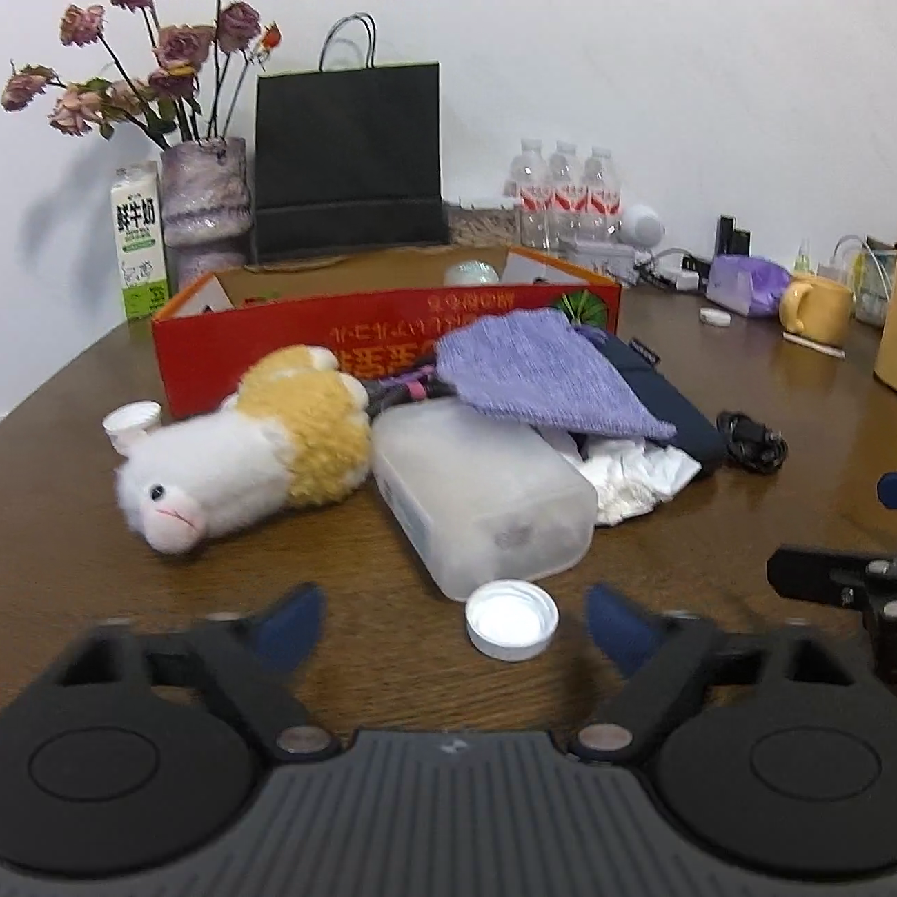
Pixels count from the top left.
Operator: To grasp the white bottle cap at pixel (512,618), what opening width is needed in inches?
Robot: About 1.2 in
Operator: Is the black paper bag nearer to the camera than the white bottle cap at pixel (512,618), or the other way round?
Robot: The white bottle cap
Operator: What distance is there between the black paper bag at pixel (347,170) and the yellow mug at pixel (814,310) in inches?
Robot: About 25.3 in
